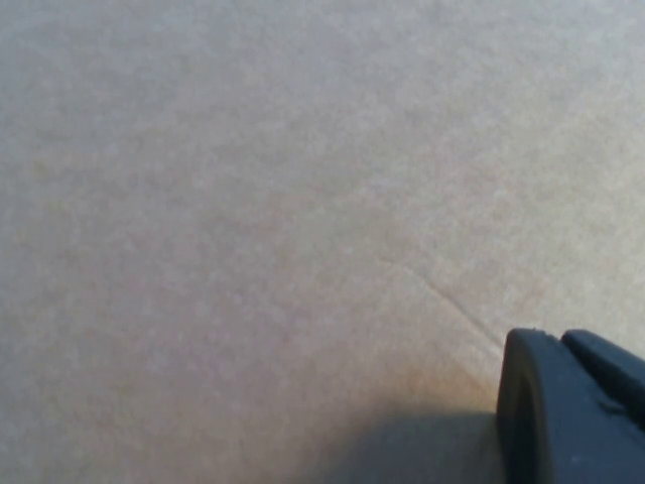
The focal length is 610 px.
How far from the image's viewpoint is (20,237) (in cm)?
13.6

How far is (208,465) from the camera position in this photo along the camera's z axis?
0.113 m

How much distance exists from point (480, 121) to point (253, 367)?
0.093 meters

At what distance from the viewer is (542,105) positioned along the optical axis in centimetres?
17.3

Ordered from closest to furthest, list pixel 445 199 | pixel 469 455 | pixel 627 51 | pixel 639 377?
1. pixel 639 377
2. pixel 469 455
3. pixel 445 199
4. pixel 627 51

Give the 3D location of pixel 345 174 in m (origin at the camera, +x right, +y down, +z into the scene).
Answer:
(0.007, -0.019, 0.153)

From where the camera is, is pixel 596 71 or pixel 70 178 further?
pixel 596 71

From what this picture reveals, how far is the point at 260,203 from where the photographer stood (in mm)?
146

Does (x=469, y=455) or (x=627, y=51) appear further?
(x=627, y=51)

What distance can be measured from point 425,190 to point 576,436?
82 millimetres

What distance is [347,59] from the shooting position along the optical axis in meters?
0.177

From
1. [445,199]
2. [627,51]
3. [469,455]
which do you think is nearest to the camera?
[469,455]

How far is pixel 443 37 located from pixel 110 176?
107mm

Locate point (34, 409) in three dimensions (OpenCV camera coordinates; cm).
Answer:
(-5.3, 3.0, 11.5)

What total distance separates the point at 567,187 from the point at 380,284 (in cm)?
5.9

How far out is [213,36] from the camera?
17.7 cm

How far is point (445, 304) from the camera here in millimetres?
135

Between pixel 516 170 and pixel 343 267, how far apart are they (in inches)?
2.19

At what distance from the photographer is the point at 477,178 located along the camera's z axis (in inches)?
6.13

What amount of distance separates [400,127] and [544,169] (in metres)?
0.039

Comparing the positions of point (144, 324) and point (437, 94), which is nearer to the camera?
point (144, 324)

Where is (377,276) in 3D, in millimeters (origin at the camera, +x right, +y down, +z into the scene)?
(14, 6, 137)

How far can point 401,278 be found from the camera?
138 millimetres
